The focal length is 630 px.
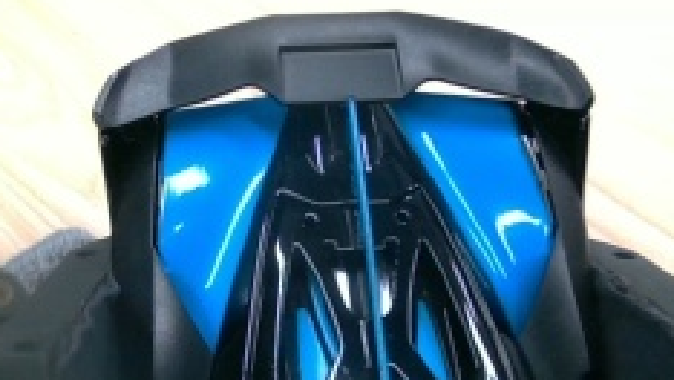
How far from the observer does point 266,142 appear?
8.1 centimetres

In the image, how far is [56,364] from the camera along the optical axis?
6.1 centimetres

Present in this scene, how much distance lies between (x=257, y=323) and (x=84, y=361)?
0.02m

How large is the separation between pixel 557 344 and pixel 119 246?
2.22 inches

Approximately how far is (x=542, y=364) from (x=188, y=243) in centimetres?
4.6

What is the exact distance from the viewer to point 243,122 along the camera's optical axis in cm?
8.2

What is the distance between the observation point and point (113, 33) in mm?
305

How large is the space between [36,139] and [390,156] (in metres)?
0.23

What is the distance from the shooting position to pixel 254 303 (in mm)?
76

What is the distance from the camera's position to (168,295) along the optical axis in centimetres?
7.5

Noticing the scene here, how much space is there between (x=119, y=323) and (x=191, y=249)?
0.045ft

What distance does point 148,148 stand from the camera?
81mm

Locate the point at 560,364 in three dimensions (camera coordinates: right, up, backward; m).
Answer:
(0.027, -0.021, -0.077)

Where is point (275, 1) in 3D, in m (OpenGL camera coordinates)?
(-0.031, 0.091, -0.311)

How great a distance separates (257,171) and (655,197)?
0.615 feet

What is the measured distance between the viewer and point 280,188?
0.262 feet

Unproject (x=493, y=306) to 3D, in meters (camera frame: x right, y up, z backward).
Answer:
(0.019, -0.014, -0.077)

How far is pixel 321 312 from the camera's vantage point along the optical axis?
7.6 centimetres
